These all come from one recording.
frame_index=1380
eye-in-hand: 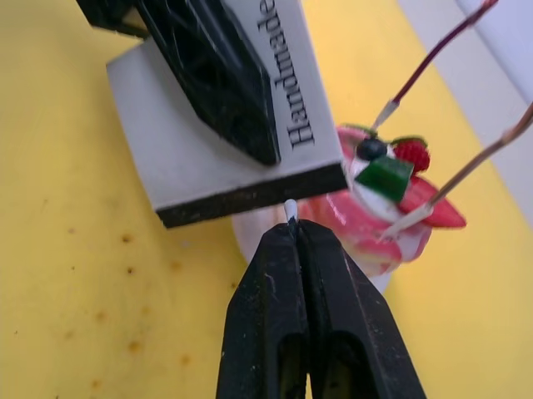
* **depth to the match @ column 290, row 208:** 111mm
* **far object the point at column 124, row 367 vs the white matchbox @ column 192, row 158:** the point at column 124, row 367
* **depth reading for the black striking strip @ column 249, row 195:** 117mm
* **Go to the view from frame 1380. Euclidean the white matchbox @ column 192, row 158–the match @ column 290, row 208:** 42mm
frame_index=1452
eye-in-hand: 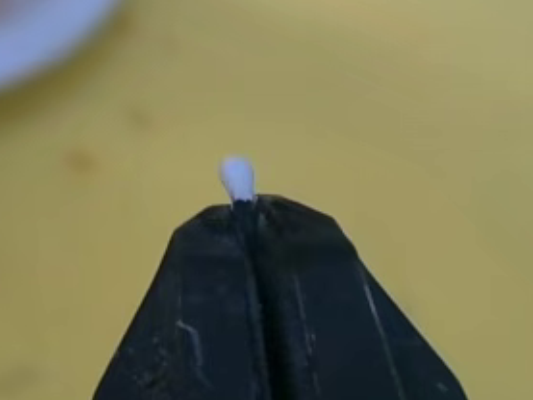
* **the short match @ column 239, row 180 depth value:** 147mm
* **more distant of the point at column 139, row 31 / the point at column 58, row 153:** the point at column 139, row 31
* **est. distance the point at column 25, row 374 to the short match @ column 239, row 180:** 54mm
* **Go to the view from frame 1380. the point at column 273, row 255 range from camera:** 76mm
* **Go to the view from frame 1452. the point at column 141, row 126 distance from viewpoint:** 162mm
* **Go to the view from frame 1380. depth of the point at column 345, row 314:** 61mm
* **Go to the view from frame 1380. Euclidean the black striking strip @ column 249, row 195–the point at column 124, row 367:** 100mm
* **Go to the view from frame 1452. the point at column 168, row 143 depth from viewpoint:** 159mm
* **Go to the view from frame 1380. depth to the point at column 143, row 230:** 175mm
